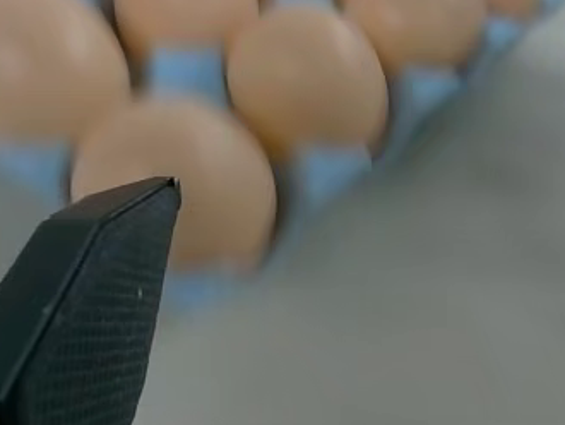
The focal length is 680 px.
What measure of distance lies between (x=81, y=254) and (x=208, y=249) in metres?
0.070

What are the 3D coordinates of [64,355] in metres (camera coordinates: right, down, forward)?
(-0.021, 0.013, 0.067)

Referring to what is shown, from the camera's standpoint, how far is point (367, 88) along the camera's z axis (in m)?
0.163

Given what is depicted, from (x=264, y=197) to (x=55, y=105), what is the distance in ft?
0.170

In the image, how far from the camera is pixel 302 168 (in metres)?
0.160

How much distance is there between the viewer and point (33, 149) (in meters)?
0.157

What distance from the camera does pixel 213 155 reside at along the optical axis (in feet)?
0.450

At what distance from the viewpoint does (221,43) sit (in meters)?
0.180

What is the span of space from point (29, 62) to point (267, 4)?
0.224 feet

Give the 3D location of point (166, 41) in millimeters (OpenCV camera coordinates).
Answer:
(-30, -45, 177)

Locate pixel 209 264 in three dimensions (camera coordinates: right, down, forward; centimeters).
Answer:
(-1.5, 1.1, 14.4)

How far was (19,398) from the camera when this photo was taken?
61 mm

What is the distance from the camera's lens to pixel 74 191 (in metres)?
0.141

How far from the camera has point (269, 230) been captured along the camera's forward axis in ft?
0.507

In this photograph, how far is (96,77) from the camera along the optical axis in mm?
159
